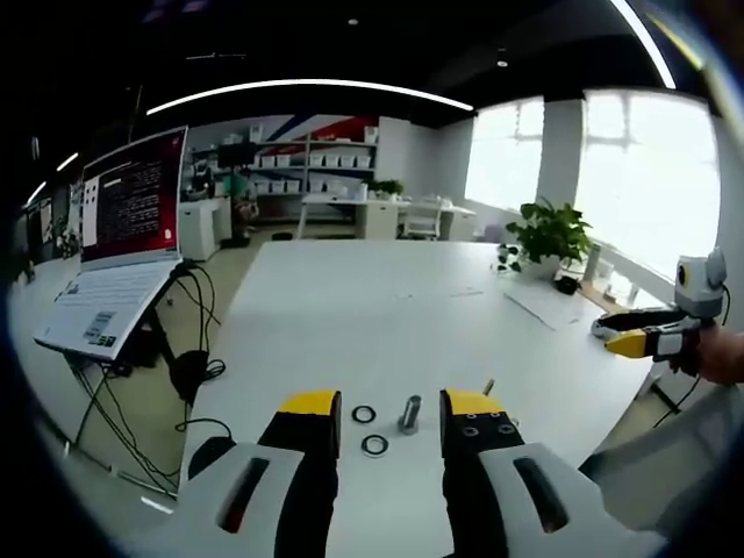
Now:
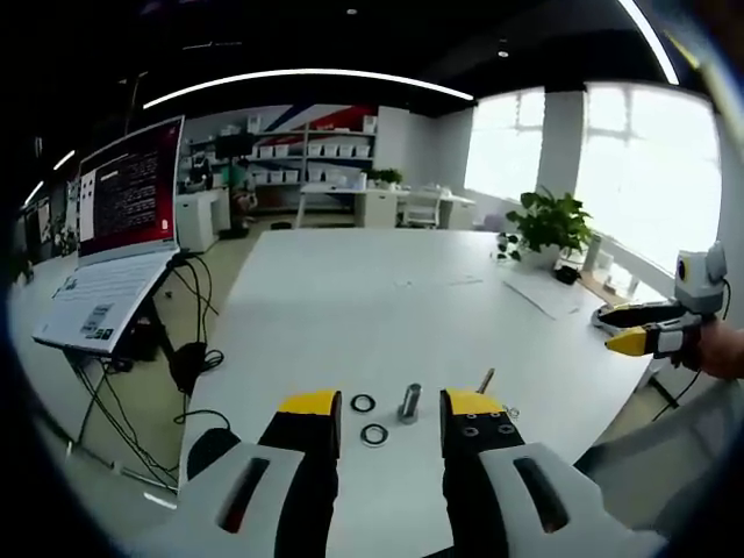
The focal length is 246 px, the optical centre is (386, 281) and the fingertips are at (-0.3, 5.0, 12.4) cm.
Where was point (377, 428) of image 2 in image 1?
[378, 439]
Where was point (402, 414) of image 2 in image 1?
[403, 425]
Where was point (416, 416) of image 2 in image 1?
[417, 427]
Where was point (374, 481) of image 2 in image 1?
[375, 490]
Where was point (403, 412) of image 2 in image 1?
[404, 423]
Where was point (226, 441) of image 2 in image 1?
[226, 446]
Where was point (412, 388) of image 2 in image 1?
[412, 400]
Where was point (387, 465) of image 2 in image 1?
[387, 474]
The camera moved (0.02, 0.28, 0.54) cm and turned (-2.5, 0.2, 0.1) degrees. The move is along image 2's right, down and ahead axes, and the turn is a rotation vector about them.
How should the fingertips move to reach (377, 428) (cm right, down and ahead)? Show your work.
Same point in image 1: (378, 439)
Lens distortion: too large to triangulate
Estimated depth ≈ 29.2 cm
Right of the camera ≈ -1.3 cm
Down from the camera ≈ 20.0 cm
Offset = (right, down, depth) - fingertips = (-1.3, 20.0, 29.2) - (-0.3, 5.0, 12.4) = (-1.0, 15.0, 16.8) cm
Between the fingers? no
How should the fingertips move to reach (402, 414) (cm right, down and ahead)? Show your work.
Same point in image 1: (403, 425)
Lens distortion: too large to triangulate
Estimated depth ≈ 30.1 cm
Right of the camera ≈ 2.2 cm
Down from the camera ≈ 18.2 cm
Offset = (right, down, depth) - fingertips = (2.2, 18.2, 30.1) - (-0.3, 5.0, 12.4) = (2.5, 13.2, 17.7) cm
Between the fingers? no
